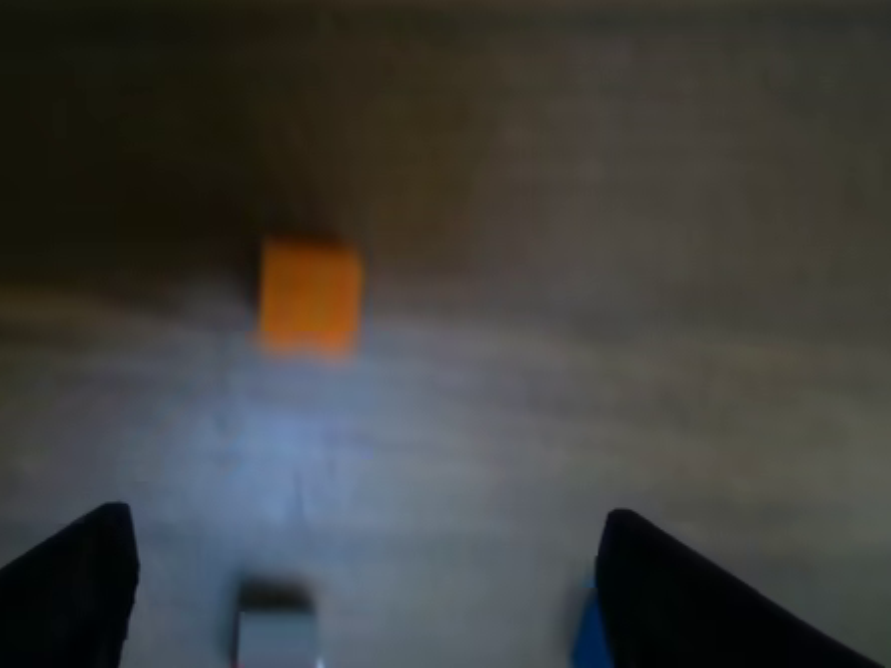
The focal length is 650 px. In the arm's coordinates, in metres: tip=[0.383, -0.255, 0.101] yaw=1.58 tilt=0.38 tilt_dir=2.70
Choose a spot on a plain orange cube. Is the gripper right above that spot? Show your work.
Plain orange cube: at (314, 275)
Going straight down, the gripper lands at: (308, 378)
Gap right in the image: about -0.001 m
Gap up in the image: about 0.034 m
Image right, in the arm's axes = (cos(yaw), sin(yaw)) = (cos(1.58), sin(1.58)) = (-0.009, 1.000)
Image up, in the arm's axes = (-sin(yaw), cos(yaw)) = (-1.000, -0.009)
Move = gap right * image right + gap up * image up = -0.001 * (-0.009, 1.000) + 0.034 * (-1.000, -0.009) = (-0.034, -0.001) m
Goal = tip + move = (0.383, -0.255) + (-0.034, -0.001) = (0.349, -0.256) m
Distance to move = sqrt((-0.034)^2 + (-0.001)^2) = 0.034 m
Lined up (within 0.02 m)? 0.034 >= 0.02, so no
